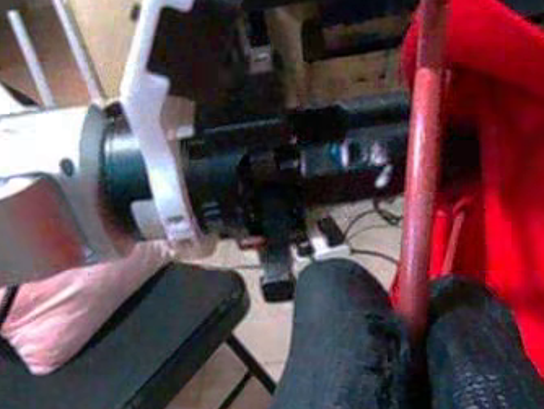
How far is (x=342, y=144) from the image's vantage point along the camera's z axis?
0.761ft

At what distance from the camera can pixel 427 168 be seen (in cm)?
8.2

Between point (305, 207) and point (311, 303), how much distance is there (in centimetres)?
15.9

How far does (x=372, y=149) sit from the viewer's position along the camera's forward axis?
0.23m

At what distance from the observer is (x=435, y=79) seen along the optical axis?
0.08 m

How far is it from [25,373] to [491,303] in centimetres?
92.9

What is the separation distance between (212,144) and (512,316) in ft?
0.53

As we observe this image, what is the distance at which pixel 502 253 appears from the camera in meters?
0.14

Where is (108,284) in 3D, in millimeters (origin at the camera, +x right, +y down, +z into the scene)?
(-221, 110, 930)

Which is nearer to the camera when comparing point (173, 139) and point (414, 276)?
point (414, 276)

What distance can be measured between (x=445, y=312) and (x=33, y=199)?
18.7cm

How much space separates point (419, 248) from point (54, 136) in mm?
189

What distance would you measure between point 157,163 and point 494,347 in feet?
0.54

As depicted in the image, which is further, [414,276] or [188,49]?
[188,49]

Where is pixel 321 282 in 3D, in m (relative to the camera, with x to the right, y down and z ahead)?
(0.007, 0.010, 0.087)

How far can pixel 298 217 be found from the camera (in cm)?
23.8

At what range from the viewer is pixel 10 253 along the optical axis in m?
0.24

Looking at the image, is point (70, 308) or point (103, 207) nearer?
point (103, 207)

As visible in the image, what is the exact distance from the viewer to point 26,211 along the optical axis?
0.24m

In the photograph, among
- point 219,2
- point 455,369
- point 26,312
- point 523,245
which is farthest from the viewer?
point 26,312

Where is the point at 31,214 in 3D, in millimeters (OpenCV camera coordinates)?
(-82, 4, 238)

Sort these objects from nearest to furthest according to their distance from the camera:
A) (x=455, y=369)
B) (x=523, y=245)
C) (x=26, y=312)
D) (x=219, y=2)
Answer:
(x=455, y=369)
(x=523, y=245)
(x=219, y=2)
(x=26, y=312)

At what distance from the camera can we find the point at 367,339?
0.233 feet
